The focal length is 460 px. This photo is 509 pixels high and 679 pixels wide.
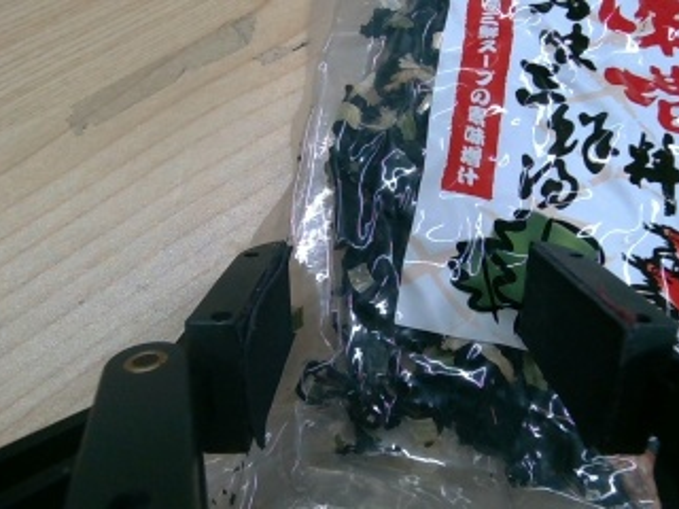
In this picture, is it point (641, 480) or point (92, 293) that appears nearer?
point (641, 480)

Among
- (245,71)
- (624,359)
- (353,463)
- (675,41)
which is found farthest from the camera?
(245,71)

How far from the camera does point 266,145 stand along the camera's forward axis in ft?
0.429

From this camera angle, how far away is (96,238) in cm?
12.0

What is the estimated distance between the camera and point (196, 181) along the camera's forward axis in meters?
0.126

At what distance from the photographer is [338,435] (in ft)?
0.278

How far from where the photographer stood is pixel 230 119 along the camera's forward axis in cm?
13.3

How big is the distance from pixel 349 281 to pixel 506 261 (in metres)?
0.032

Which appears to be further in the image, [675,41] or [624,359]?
[675,41]

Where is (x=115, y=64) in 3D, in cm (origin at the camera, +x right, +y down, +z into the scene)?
(-6.6, -5.6, 13.7)

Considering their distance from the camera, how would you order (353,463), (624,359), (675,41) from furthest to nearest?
(675,41)
(353,463)
(624,359)

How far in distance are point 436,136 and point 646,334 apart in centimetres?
5.6

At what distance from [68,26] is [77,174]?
0.167 ft

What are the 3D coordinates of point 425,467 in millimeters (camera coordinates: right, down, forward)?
(16, 39, 84)

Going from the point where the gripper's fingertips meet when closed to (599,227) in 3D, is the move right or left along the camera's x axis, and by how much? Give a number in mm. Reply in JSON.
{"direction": "right", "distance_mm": 39}

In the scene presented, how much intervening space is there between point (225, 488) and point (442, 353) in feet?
0.154

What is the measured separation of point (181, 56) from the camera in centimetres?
13.9

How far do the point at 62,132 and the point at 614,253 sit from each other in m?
0.142

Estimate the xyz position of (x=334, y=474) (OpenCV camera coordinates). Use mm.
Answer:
(-1, 40, 84)

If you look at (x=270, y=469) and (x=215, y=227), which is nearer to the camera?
(x=270, y=469)

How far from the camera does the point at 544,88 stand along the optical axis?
0.337 feet

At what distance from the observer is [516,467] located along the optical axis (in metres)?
0.083

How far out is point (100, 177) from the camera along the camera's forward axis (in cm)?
12.6

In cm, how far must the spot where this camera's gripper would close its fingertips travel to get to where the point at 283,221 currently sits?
3.6

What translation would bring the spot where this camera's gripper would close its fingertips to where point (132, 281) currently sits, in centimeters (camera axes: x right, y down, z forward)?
(-6.8, 0.0, 0.5)

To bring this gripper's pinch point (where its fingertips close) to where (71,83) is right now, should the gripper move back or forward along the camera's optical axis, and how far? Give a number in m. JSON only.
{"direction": "forward", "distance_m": 0.023}

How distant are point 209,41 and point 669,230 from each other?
0.439 ft
